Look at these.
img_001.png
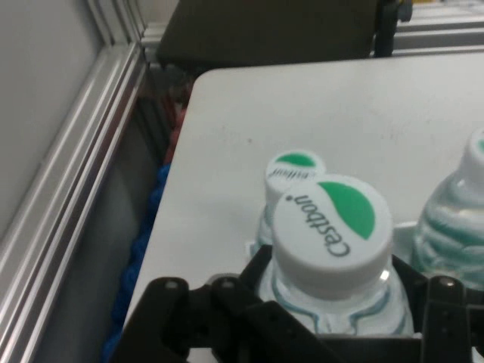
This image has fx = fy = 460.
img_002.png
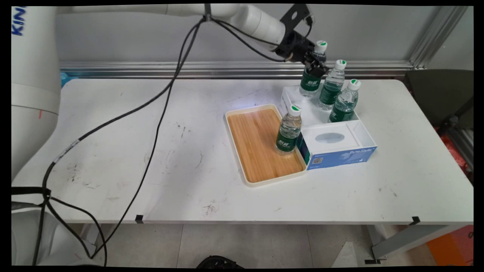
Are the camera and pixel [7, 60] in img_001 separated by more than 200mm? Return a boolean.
true
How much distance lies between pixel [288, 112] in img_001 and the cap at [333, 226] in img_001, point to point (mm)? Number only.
423
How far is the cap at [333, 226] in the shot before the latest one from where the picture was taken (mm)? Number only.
138
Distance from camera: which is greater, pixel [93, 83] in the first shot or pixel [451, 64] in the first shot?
pixel [93, 83] in the first shot
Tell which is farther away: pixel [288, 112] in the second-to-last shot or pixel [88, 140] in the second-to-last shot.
pixel [88, 140] in the second-to-last shot
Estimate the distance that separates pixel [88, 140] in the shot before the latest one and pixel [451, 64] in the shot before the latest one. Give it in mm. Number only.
480
